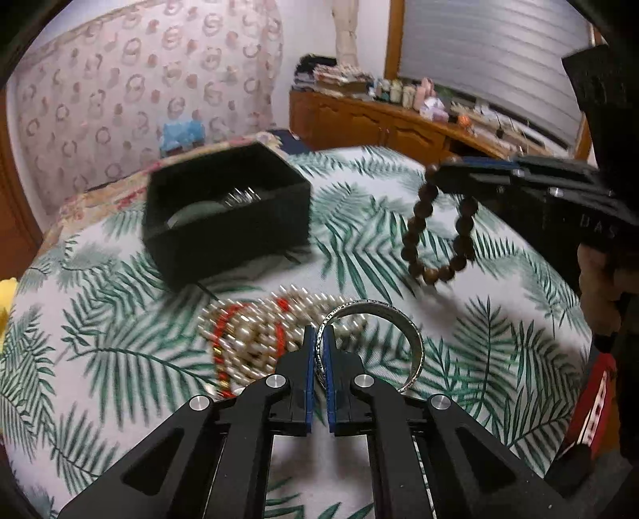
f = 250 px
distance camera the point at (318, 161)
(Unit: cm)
34.2
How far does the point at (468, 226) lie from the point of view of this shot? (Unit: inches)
5.2
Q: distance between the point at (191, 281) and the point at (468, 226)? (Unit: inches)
7.9
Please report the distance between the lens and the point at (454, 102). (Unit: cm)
114.6
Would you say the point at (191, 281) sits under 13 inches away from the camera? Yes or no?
yes
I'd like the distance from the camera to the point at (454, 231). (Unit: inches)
9.7
